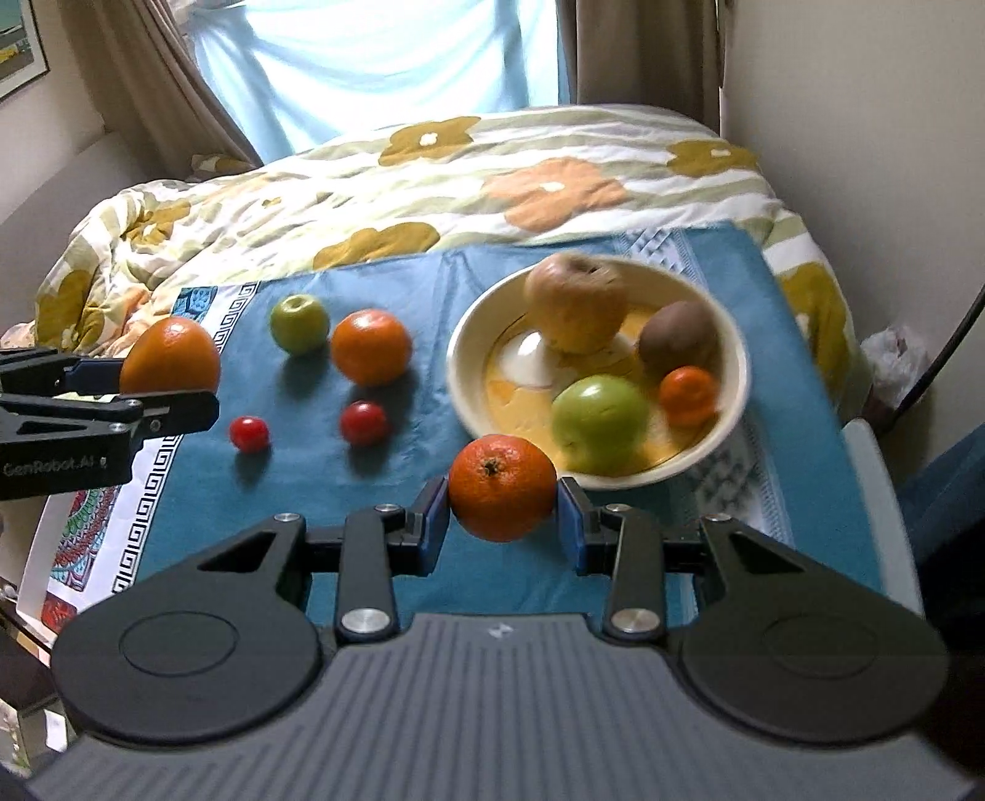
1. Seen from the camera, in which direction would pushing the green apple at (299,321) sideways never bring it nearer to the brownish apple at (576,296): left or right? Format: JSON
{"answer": "left"}
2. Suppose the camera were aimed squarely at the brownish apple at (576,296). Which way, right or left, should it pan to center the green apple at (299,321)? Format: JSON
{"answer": "left"}
